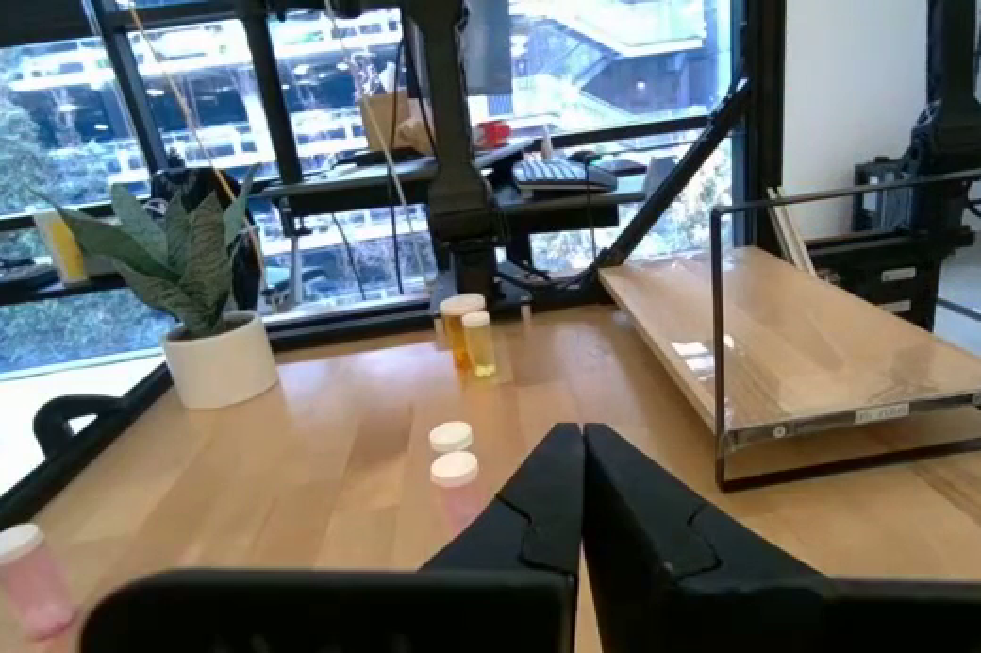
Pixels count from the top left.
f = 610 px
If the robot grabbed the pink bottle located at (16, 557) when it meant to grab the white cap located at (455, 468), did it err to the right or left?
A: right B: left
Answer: B
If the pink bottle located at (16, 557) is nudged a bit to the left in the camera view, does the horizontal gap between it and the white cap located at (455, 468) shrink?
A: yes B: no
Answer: B
